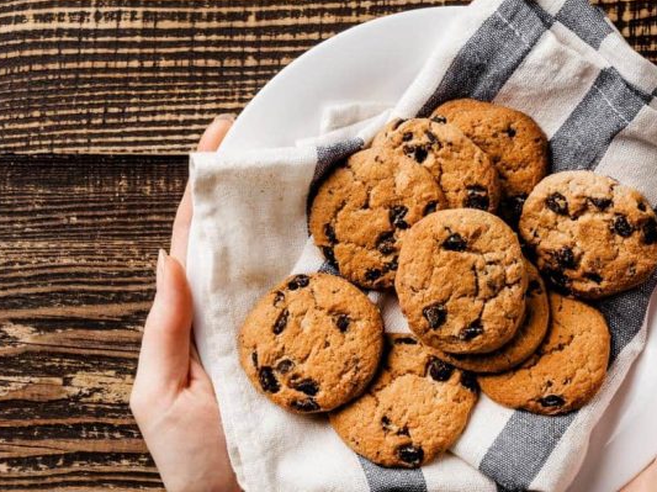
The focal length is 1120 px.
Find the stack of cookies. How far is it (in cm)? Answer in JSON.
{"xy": [450, 284], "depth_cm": 49.7}
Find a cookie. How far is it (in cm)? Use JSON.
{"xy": [408, 407], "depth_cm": 51.7}
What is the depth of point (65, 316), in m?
0.615
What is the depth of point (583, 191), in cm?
50.7
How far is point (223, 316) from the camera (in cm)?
52.1
